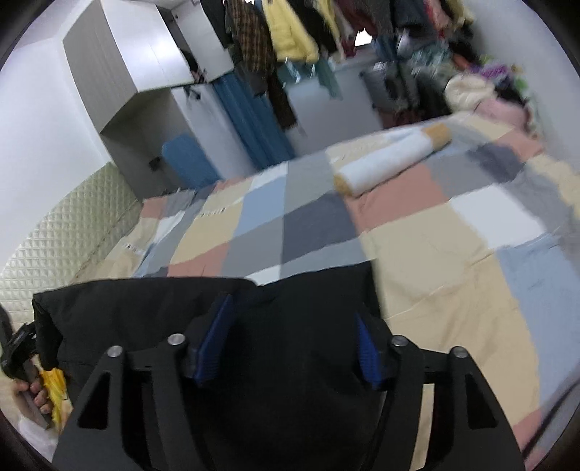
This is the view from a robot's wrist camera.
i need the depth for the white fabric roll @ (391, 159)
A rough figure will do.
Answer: around 48 centimetres
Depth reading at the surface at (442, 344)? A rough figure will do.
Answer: around 19 centimetres
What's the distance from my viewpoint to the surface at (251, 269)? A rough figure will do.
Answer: around 48 centimetres
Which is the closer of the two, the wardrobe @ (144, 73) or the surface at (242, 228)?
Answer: the surface at (242, 228)
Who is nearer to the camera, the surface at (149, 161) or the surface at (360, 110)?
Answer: the surface at (149, 161)
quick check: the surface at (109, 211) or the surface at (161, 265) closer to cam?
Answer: the surface at (161, 265)
